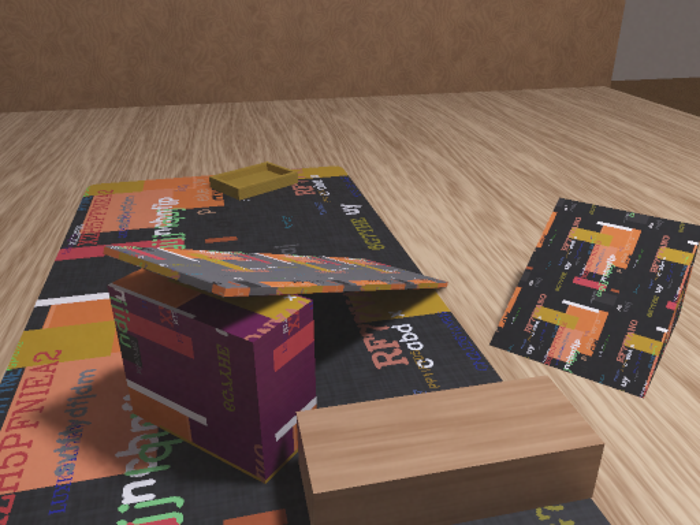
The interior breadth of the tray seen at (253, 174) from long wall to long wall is 1.7in.
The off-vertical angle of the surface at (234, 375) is 0°.
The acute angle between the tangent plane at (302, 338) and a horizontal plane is 90°.
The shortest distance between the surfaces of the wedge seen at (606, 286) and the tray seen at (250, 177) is 11.3in.
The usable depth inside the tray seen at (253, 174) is 0.3in.
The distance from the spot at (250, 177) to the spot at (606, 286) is 15.2in.
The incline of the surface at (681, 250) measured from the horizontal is 32°.
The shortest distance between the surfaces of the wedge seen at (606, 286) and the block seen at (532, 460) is 2.0in.
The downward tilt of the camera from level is 26°.
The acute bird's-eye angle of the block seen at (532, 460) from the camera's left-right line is 12°.
